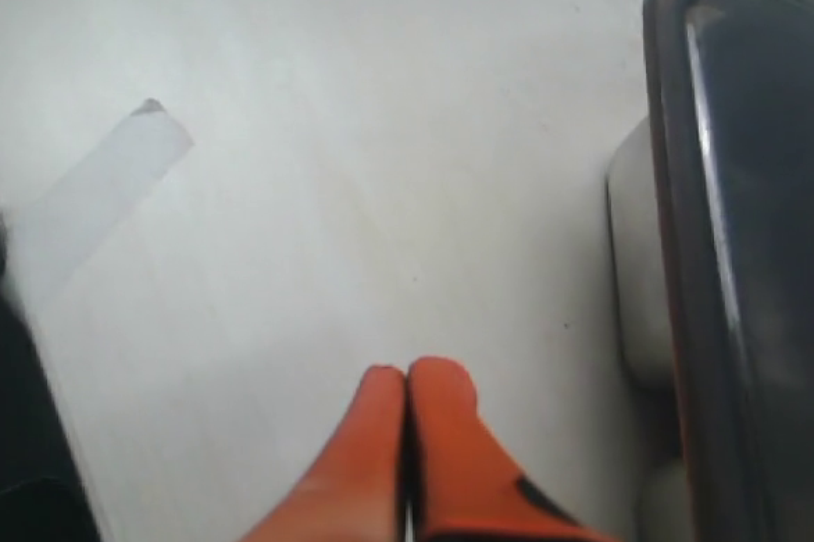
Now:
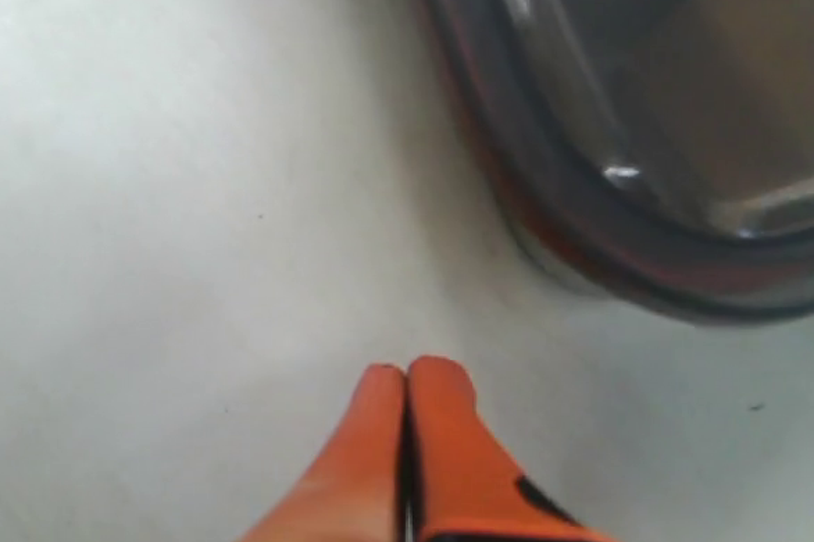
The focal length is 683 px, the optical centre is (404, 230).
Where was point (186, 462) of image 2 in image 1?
out of view
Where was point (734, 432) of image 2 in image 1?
out of view
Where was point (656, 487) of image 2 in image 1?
out of view
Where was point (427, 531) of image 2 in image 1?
on the gripper
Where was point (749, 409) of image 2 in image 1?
out of view
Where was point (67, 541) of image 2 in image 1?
out of view
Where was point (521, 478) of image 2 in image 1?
on the gripper
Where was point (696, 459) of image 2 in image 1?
out of view
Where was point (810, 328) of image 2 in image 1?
out of view
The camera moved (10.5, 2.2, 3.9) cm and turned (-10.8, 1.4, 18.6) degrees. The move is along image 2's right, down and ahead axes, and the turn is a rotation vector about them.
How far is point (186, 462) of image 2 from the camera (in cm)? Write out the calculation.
In image 1: out of view, so can't triangulate
Estimated depth ≈ 13.9 cm
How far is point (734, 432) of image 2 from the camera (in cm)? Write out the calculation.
In image 1: out of view, so can't triangulate
Estimated depth ≈ 17.2 cm
